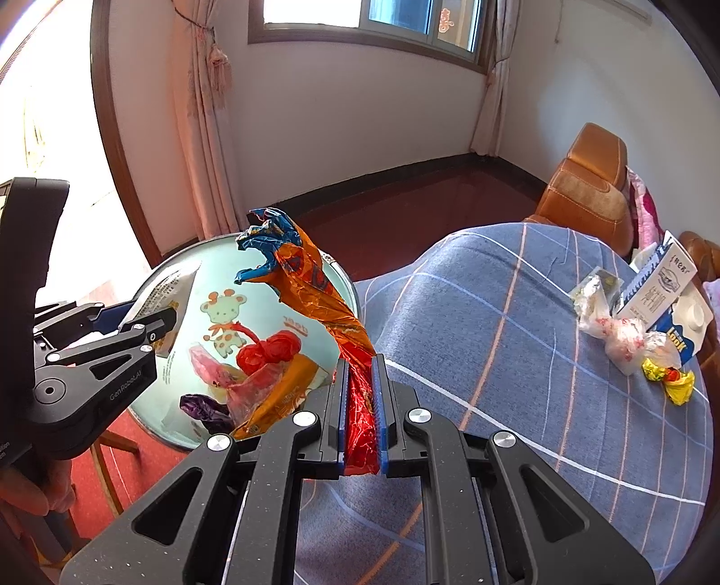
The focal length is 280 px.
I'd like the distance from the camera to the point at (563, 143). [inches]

About 62.3 inches.

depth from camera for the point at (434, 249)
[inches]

About 11.5 inches.

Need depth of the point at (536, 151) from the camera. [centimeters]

About 181.6 centimeters.

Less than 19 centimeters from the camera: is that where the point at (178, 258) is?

No.

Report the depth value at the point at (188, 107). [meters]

About 0.585 meters.

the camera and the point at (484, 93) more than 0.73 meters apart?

Yes.

